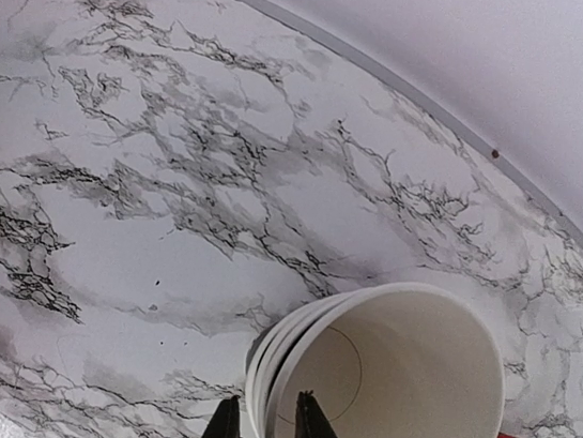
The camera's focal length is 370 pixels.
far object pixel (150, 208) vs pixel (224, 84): pixel (224, 84)
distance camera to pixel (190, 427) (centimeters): 22
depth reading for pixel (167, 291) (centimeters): 25
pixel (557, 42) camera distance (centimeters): 23
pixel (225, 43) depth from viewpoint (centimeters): 31
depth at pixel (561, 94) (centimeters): 27
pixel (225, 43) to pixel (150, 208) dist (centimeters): 17
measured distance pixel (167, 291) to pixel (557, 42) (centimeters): 37
